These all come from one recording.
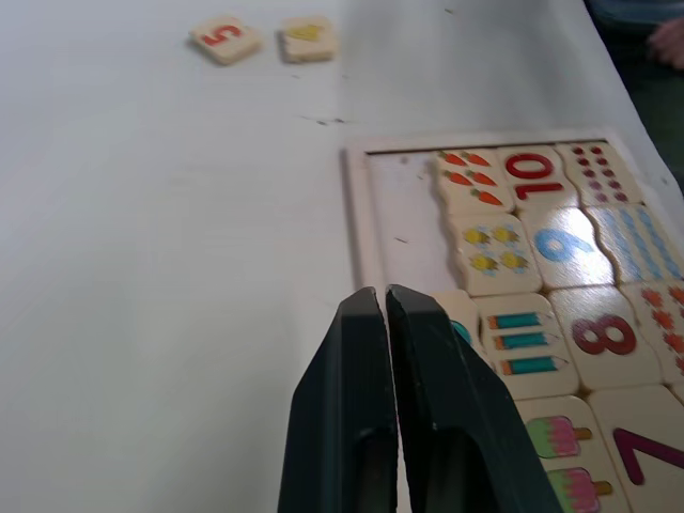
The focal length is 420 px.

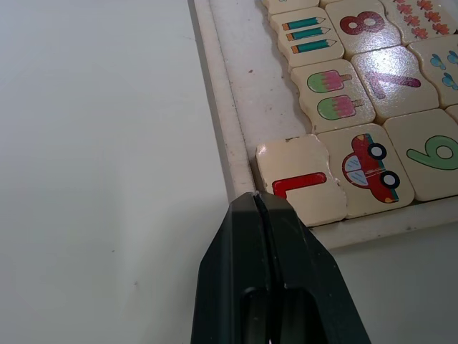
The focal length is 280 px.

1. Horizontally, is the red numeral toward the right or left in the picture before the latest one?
right
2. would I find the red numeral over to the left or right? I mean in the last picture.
right
